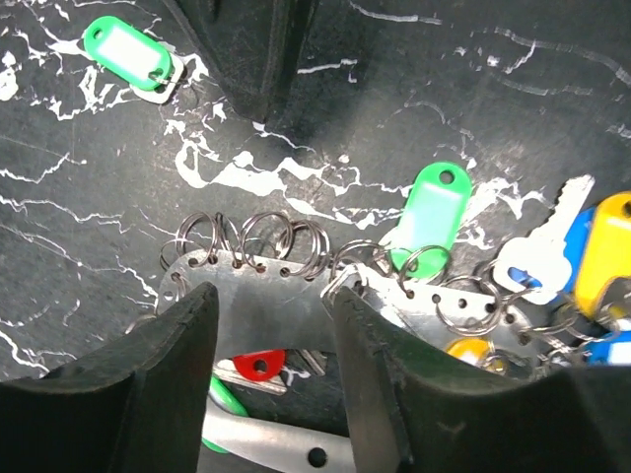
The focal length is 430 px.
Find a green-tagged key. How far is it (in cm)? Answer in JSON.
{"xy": [121, 48], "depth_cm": 19.6}
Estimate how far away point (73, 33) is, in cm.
20.6
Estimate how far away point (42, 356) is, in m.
0.192
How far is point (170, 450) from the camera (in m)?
0.070
